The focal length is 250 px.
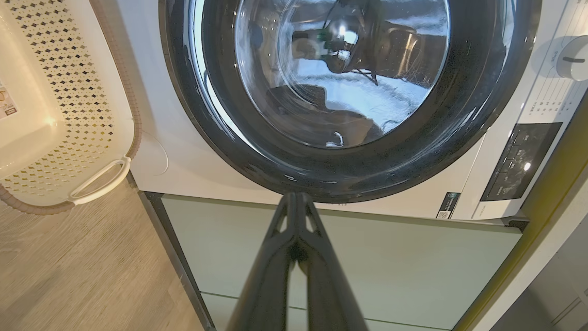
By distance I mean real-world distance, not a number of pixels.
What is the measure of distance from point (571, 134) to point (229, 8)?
53.0 centimetres

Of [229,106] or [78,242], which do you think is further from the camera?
[78,242]

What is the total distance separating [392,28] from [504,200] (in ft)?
1.13

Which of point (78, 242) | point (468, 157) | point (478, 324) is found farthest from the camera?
point (478, 324)

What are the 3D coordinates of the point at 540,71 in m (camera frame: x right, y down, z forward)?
(0.323, -0.124, 0.311)

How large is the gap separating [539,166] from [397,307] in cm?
45.4

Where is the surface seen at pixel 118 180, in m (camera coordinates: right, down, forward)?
(-0.261, 0.023, 0.373)

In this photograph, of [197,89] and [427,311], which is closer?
[197,89]

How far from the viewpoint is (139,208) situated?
0.63 m

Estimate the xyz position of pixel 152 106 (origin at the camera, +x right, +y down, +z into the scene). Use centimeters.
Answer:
(-25.9, -10.7, 45.9)

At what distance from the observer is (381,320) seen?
680mm

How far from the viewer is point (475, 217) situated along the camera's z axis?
1.448 feet

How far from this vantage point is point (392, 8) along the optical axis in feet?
1.05

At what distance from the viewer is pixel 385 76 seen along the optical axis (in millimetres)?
366

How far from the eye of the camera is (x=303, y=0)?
34.2cm

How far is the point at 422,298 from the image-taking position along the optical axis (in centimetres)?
58.9

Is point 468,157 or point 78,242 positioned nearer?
point 468,157

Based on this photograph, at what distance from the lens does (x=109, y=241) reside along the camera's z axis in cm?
55.2

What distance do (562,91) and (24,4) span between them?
29.70 inches

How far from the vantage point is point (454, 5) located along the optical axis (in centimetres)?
29.9

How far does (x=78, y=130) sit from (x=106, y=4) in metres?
0.21

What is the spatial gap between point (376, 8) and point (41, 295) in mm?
701

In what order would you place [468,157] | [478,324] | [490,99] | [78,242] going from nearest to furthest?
[490,99]
[468,157]
[78,242]
[478,324]
